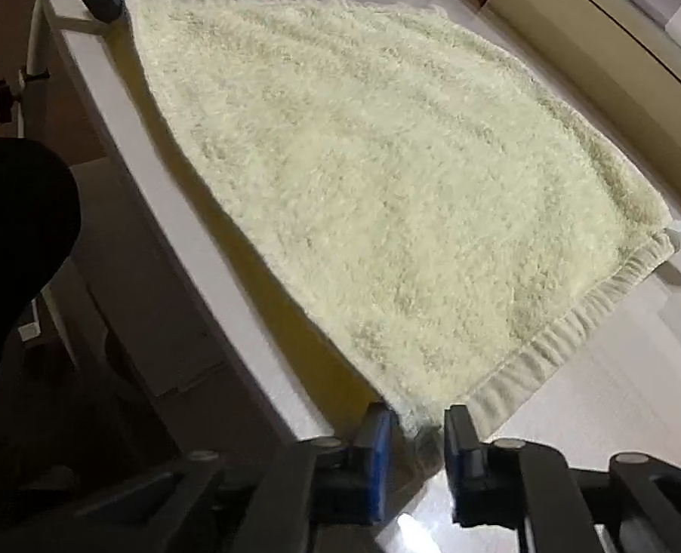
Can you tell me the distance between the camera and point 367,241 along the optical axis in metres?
0.218

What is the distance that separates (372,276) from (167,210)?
0.260 feet

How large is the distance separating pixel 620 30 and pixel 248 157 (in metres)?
0.357

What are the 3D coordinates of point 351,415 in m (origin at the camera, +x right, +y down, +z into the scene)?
(0.003, 0.043, 0.171)

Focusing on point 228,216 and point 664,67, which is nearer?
point 228,216

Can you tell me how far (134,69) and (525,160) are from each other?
213mm

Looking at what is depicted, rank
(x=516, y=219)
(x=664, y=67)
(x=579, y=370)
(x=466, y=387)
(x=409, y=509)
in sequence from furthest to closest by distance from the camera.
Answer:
1. (x=664, y=67)
2. (x=516, y=219)
3. (x=579, y=370)
4. (x=466, y=387)
5. (x=409, y=509)

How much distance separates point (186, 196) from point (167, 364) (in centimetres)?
30.9

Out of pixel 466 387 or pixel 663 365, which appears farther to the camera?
pixel 663 365

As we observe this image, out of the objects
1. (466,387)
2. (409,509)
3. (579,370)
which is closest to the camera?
(409,509)

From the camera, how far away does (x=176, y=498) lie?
75 millimetres

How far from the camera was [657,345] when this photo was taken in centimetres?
25.5

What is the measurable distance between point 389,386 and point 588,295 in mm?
126

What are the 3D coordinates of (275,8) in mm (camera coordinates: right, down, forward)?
(-44, -162, 312)

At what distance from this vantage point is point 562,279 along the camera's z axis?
0.804 feet

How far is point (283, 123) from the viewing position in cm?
24.4

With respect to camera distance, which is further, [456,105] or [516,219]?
[456,105]

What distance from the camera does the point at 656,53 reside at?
37.7 centimetres

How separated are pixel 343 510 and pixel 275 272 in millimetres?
106

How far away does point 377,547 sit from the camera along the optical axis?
0.485 ft

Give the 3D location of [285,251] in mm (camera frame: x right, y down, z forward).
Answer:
(-20, -9, 200)

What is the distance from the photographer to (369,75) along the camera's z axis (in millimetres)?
298

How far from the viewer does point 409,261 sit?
0.219 m
